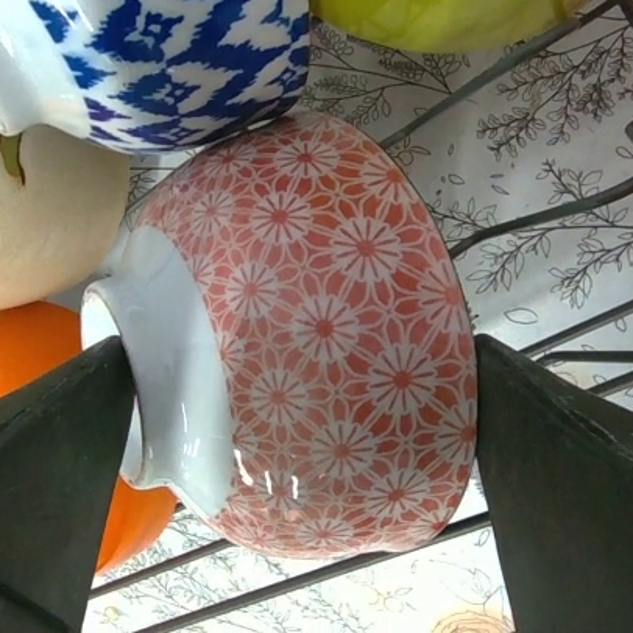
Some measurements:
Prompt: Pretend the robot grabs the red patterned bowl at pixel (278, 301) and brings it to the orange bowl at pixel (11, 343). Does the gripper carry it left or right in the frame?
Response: left

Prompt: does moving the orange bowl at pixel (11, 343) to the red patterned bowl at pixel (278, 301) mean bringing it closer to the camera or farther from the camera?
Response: closer

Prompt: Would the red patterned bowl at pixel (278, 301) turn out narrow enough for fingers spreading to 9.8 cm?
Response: yes

